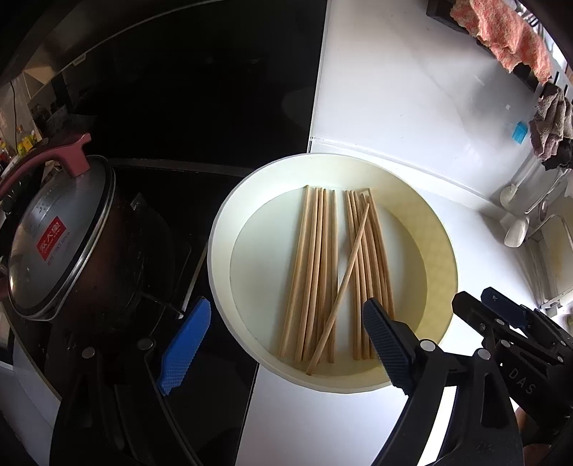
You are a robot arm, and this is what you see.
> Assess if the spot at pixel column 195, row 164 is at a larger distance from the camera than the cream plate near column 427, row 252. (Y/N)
Y
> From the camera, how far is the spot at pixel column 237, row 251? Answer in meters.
0.259 meters
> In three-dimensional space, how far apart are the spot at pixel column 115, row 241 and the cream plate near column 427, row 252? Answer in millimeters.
360 millimeters
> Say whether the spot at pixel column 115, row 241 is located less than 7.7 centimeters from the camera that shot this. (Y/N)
N
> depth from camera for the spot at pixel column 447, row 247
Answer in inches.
8.8 inches
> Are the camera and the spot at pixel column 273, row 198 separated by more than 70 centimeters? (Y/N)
N
